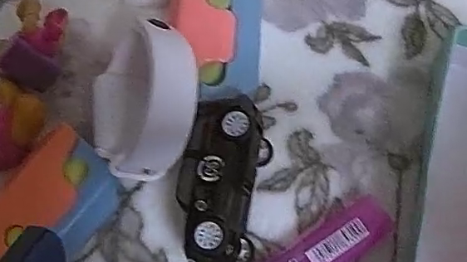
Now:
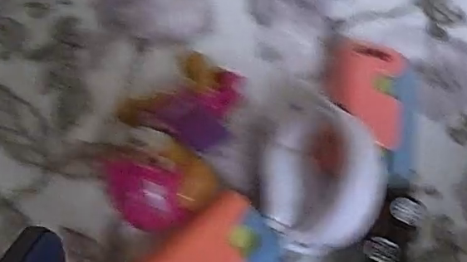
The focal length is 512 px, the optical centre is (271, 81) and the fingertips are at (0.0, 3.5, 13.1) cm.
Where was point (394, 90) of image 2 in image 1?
[227, 3]
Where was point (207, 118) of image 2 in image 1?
[30, 56]
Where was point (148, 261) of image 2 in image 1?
out of view
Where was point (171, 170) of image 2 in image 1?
out of view
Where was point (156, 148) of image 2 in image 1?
out of view
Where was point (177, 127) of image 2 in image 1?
[4, 68]
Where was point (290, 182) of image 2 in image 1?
[112, 107]
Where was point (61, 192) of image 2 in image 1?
out of view
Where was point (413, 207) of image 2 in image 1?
[244, 120]
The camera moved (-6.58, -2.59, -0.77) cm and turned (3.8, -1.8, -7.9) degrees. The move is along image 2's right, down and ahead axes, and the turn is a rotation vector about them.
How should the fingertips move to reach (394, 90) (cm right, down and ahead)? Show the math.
Same point in image 1: (227, 3)
Lens distortion: small
With the camera's turn undone = (227, 3) rotated by (-3.8, 1.8, 7.9) degrees = (252, 33)
Parallax in x = 252 − 394 = -142 px
Pixels from centre = 252 − 271 = -19 px
Depth = (focal length × move right − pixels from centre × move ahead) / parallax = (512 × (-6.58) − (-19) × (-0.77)) / (-142) = (-3368.96 − 14.63) / (-142) = -3383.59 / (-142) = 23.8 cm
Right of the camera = (x − centre x) × depth / focal length = (394 − 271) × 23.8 / 512 = 5.7 cm
Down from the camera = (y − centre y) × depth / focal length = (90 − 81) × 23.8 / 512 = 0.4 cm
From the fingertips = (right, down, depth) − fingertips = (5.7, 0.4, 23.8) − (0.0, 3.5, 13.1) = (5.7, -3.1, 10.7) cm
If I closed now, would that point be between the fingertips? no
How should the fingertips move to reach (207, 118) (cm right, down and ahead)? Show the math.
Same point in image 1: (30, 56)
Lens distortion: too large to triangulate
Depth ≈ 20.8 cm
Right of the camera = (x − centre x) × depth / focal length = (207 − 271) × 20.8 / 512 = -2.6 cm
Down from the camera = (y − centre y) × depth / focal length = (118 − 81) × 20.8 / 512 = 1.5 cm
From the fingertips = (right, down, depth) − fingertips = (-2.6, 1.5, 20.8) − (0.0, 3.5, 13.1) = (-2.6, -2.0, 7.7) cm
If I closed now, would that point be between the fingertips? no
